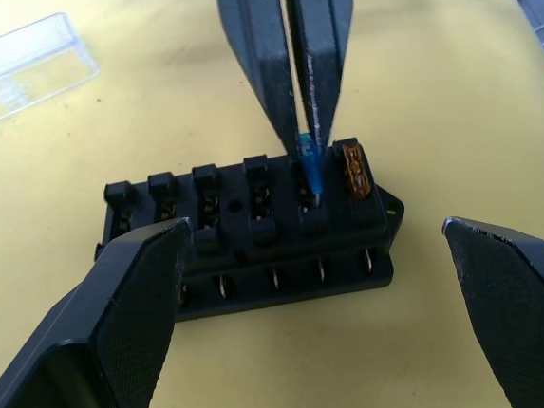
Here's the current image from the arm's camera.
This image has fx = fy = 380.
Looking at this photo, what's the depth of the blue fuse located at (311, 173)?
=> Somewhere near 11.2 cm.
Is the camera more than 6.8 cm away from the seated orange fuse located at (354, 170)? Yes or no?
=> Yes.
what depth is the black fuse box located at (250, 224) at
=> About 11.1 cm.
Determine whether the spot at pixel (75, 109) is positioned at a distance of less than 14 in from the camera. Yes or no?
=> Yes.
